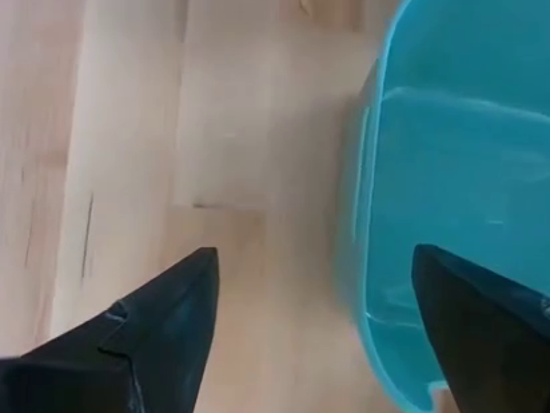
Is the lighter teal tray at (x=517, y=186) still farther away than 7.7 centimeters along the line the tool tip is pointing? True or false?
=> True.
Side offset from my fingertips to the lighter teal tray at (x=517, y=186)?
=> Right: 10.3 centimeters.
